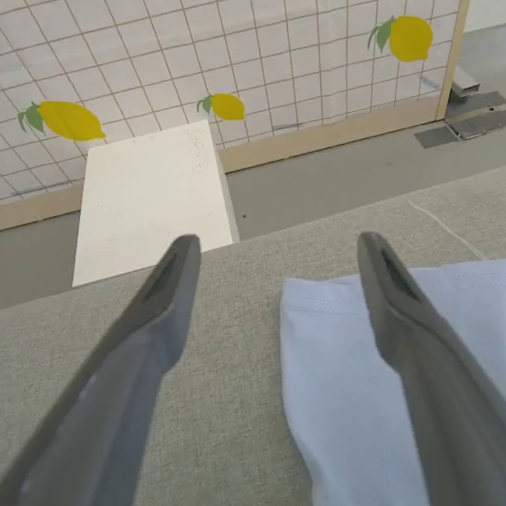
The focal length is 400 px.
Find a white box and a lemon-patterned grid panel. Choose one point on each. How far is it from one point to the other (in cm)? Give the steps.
White box: at (147, 200), depth: about 62.6 cm
Lemon-patterned grid panel: at (68, 36), depth: about 57.4 cm
Difference in the image plane: about 25.6 cm
Depth difference = 62.6 - 57.4 = 5.2 cm
Total distance = sqrt(difference in the image plane^2 + depth difference^2) = sqrt(25.6^2 + 5.2^2) = 26.1 cm
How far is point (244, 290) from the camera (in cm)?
24.9
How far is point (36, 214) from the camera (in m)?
0.817
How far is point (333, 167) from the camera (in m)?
0.817
